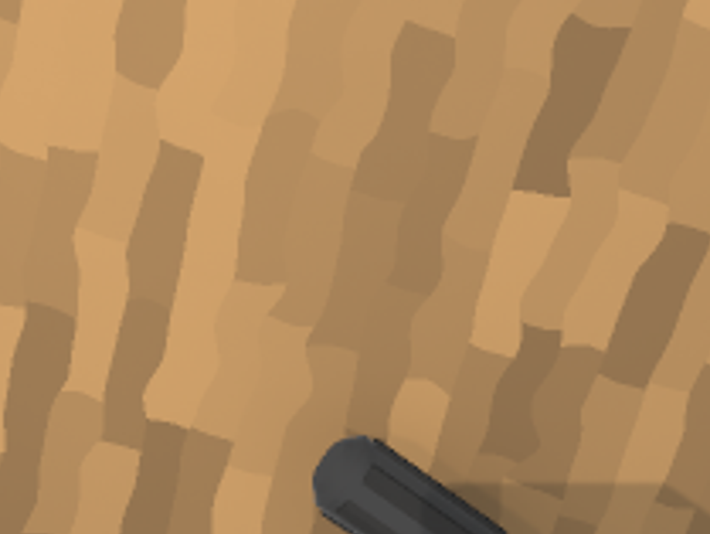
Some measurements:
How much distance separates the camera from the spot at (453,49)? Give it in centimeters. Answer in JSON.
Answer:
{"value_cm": 18.2}
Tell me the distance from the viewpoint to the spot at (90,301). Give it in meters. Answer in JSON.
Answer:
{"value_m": 0.189}
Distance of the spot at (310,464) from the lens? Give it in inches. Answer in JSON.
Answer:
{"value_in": 7.9}
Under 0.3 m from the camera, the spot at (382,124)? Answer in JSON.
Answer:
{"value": true}
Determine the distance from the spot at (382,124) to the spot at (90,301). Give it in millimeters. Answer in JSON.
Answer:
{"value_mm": 63}
